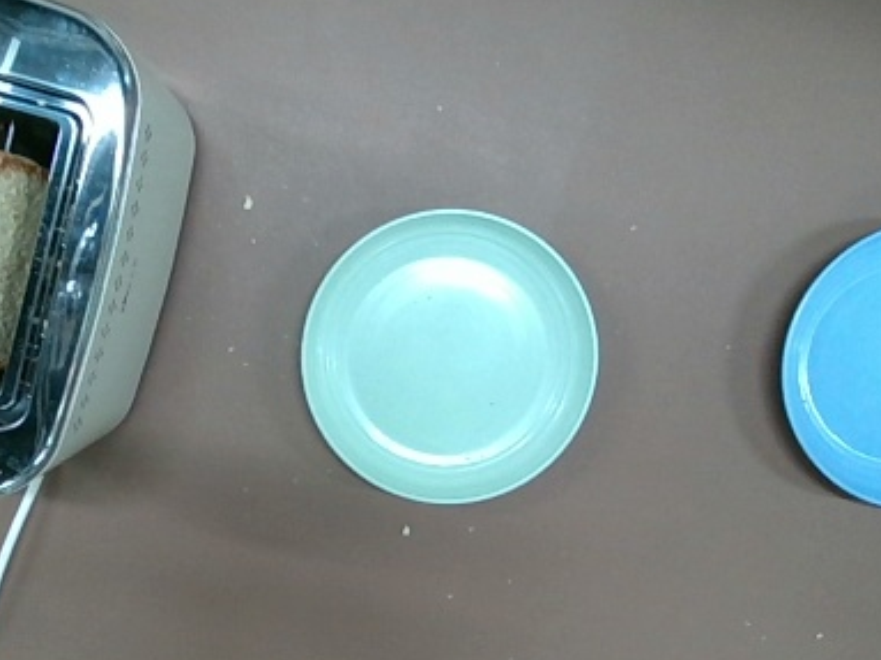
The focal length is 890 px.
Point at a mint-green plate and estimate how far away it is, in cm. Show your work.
Location: (452, 334)
Edges: (302, 356), (596, 356)
Apparent size = 596 - 302 = 294 px
True size ~ 19.8 cm
Depth = focal length * true size / apparent size = 890 * 19.8 / 294 = 59.9 cm
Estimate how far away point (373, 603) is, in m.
0.642
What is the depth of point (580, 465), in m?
0.631
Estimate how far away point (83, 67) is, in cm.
42.2
